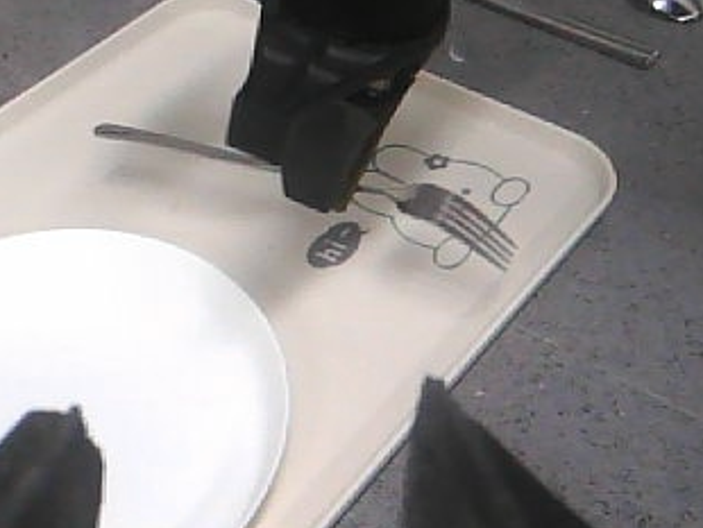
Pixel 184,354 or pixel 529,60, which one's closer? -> pixel 184,354
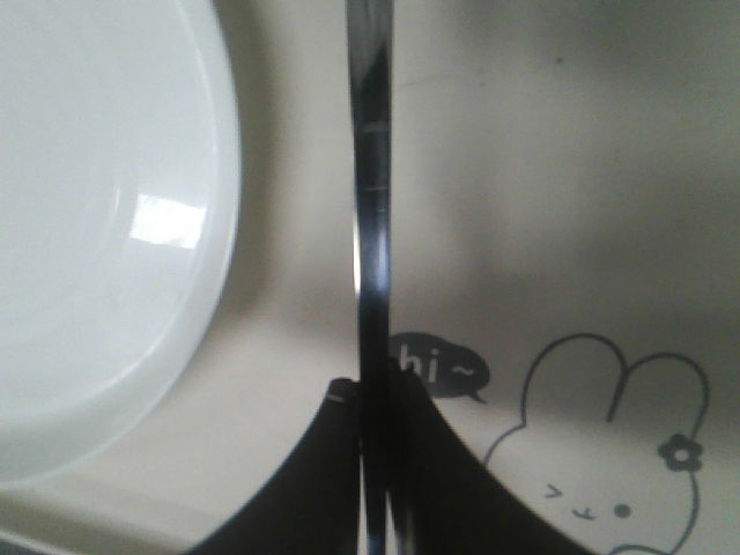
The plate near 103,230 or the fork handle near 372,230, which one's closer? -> the fork handle
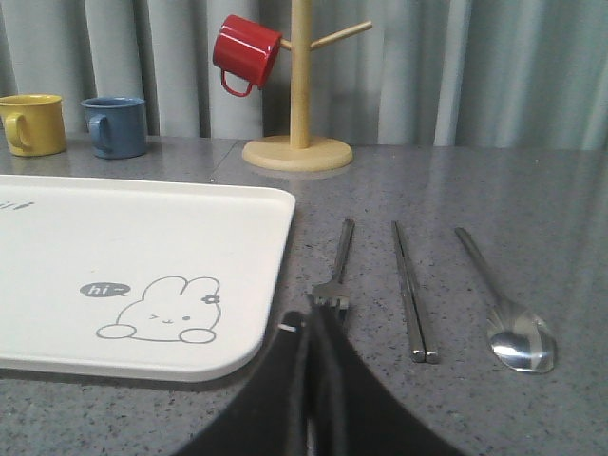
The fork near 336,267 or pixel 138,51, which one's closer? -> the fork near 336,267
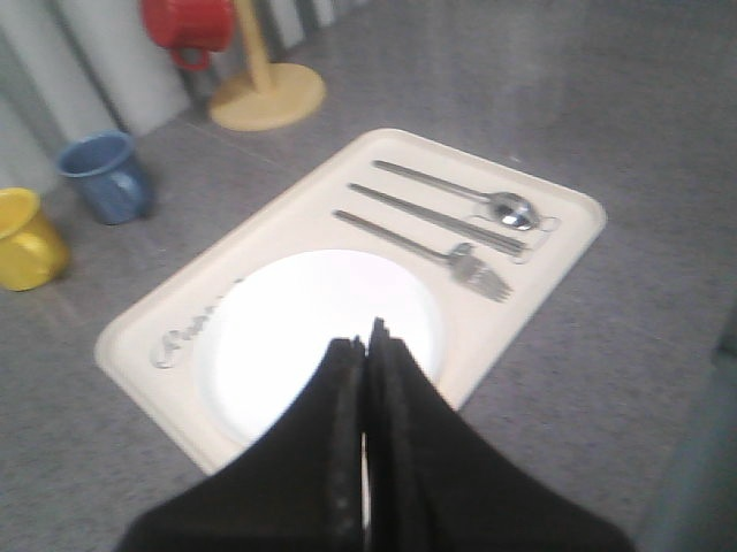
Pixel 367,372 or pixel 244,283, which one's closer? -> pixel 367,372
